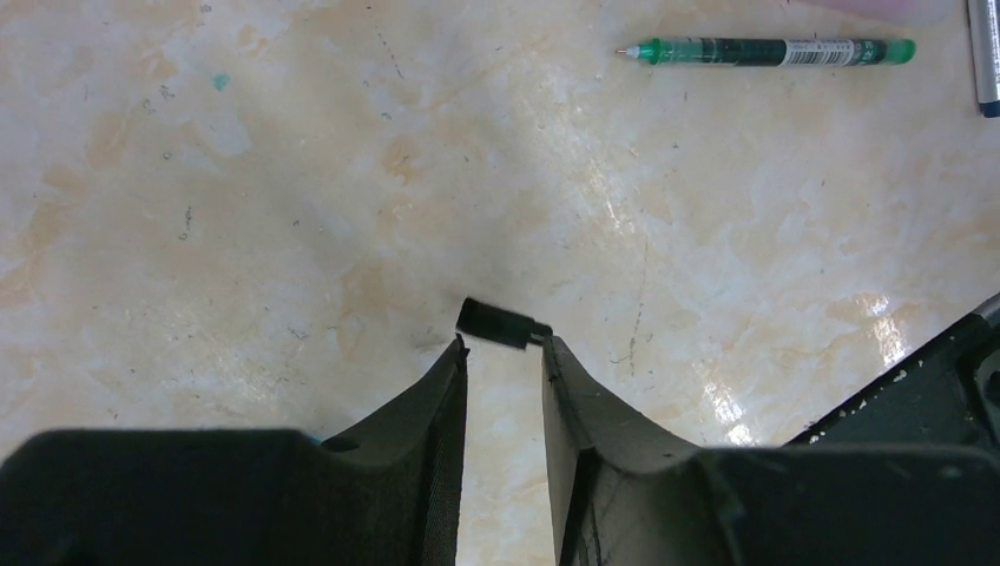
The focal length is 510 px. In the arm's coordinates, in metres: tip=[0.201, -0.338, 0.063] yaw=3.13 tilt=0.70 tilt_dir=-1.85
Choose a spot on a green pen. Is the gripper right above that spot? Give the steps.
Green pen: at (678, 50)
Going straight down, the gripper lands at: (481, 308)
Error right in the picture ≈ 0.069 m
Error up in the picture ≈ 0.094 m
Picture right, in the arm's axes = (cos(yaw), sin(yaw)) = (cos(3.13), sin(3.13)) = (-1.000, 0.012)
Picture up, in the arm's axes = (-sin(yaw), cos(yaw)) = (-0.012, -1.000)
Move = error right × picture right + error up × picture up = 0.069 × (-1.000, 0.012) + 0.094 × (-0.012, -1.000) = (-0.070, -0.093) m
New position = tip + move = (0.201, -0.338) + (-0.070, -0.093) = (0.131, -0.431) m
Length of the move = √((-0.070)² + (-0.093)²) = 0.116 m
Lined up (within 0.02 m)? 0.116 ≥ 0.02, so no
